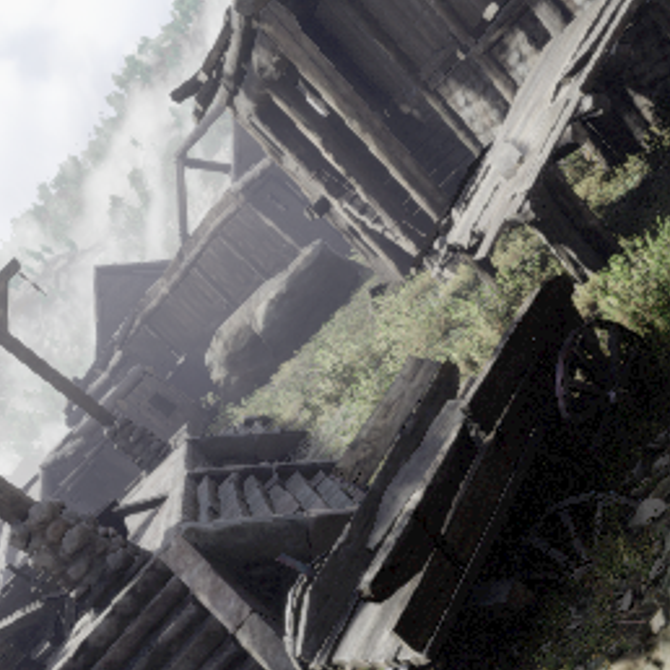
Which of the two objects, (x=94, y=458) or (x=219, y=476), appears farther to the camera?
(x=94, y=458)

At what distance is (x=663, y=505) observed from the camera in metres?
4.81

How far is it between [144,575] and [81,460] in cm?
2141

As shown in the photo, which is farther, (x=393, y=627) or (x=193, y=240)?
(x=193, y=240)

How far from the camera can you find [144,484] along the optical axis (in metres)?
18.0

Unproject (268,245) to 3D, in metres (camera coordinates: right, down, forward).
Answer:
(-2.55, -3.37, 37.56)

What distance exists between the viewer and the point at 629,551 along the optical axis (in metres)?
4.66

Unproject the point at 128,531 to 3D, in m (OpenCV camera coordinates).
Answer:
(-3.10, 3.07, 12.93)

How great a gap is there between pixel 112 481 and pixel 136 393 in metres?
3.68

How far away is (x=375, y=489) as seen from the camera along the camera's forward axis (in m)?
6.68

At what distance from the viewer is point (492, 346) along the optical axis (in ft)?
32.1

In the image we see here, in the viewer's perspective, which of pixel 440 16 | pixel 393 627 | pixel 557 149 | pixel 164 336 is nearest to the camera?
pixel 393 627

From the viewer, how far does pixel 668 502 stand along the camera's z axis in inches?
190

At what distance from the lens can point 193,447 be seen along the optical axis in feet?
51.5

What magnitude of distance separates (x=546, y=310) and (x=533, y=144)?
12.5ft

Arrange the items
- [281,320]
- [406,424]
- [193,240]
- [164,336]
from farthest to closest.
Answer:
[164,336]
[193,240]
[281,320]
[406,424]

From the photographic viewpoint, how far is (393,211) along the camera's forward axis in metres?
16.0

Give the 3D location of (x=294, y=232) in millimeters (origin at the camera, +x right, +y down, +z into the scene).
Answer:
(-1431, -3860, 36878)

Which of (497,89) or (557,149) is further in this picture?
(497,89)

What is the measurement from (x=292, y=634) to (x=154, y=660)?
224 centimetres

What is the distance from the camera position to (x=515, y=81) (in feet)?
44.9

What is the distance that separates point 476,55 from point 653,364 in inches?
348

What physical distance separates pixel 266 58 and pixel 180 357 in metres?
29.6
